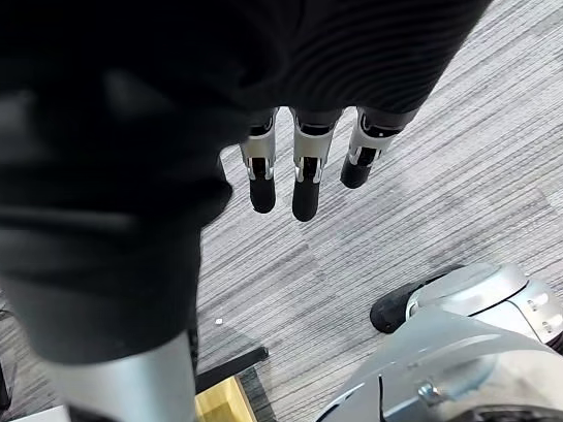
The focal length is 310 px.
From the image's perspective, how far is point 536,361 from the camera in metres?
0.125

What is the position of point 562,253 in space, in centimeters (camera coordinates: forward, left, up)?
(44.9, -41.7, -6.3)

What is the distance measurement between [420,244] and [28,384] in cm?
106.7

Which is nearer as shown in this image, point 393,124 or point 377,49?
point 377,49

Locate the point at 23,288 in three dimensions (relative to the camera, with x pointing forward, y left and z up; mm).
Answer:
(45, 38, -11)

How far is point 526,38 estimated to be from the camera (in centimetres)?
51.6

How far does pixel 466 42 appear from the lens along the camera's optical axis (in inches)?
21.71

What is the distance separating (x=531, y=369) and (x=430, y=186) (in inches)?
17.90

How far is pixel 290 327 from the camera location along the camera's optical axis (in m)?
0.587

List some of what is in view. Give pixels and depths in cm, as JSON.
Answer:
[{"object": "floor", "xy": [480, 152], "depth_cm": 51.4}]

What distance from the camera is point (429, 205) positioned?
53.0 centimetres

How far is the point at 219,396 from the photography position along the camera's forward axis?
515mm

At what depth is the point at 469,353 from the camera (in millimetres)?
140

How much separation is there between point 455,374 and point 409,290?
1.349ft

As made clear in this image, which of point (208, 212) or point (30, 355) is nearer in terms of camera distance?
point (208, 212)

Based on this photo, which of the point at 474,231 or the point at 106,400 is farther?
the point at 474,231

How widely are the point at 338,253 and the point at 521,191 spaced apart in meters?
0.306

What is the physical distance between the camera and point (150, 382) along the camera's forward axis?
56mm
